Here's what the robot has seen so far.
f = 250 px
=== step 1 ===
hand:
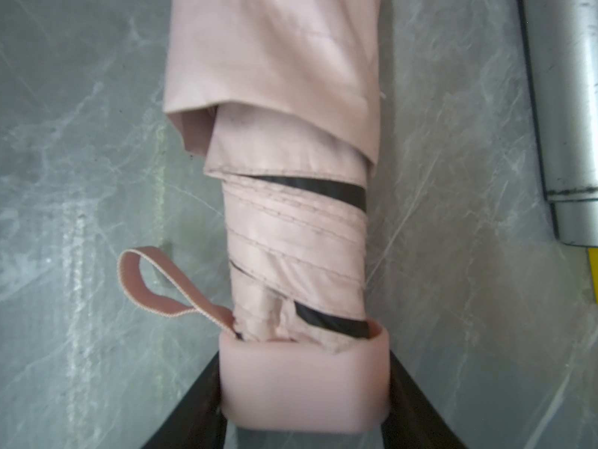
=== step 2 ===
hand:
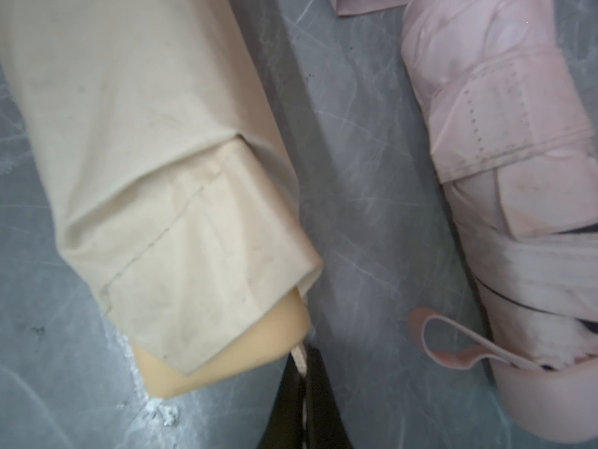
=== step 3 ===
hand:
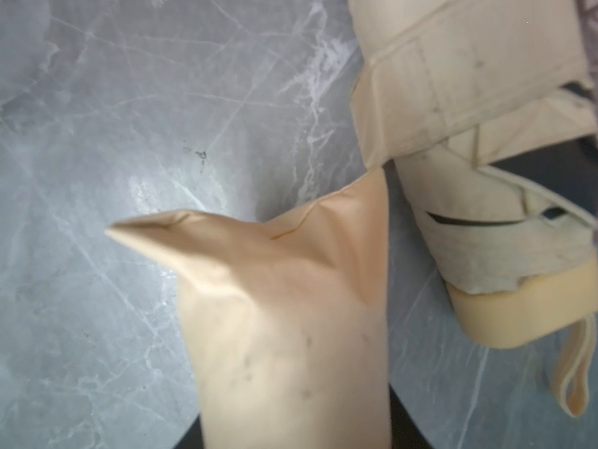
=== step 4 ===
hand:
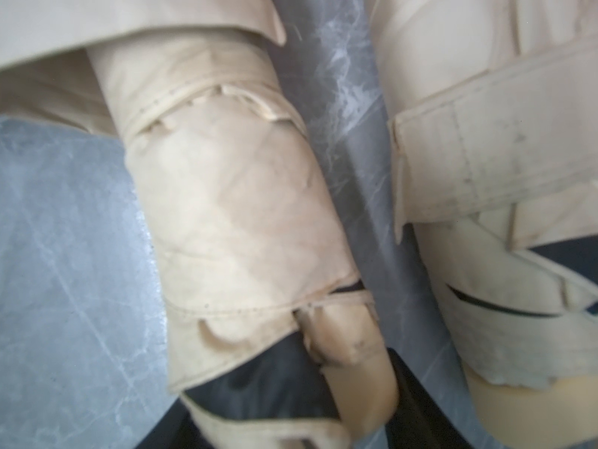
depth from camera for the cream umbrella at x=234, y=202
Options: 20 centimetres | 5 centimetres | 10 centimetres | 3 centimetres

5 centimetres

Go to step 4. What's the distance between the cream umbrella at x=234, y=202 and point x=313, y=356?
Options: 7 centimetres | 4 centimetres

4 centimetres

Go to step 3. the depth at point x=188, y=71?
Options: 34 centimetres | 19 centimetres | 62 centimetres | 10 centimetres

10 centimetres

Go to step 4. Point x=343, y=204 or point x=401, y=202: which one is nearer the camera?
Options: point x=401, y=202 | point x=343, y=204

point x=401, y=202

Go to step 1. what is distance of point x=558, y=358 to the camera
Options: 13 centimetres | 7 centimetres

13 centimetres

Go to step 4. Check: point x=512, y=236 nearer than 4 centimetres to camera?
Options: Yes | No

No

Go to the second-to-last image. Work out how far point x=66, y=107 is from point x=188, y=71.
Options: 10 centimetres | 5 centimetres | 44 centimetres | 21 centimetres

5 centimetres

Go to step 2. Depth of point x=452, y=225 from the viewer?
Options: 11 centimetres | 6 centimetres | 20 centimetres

11 centimetres

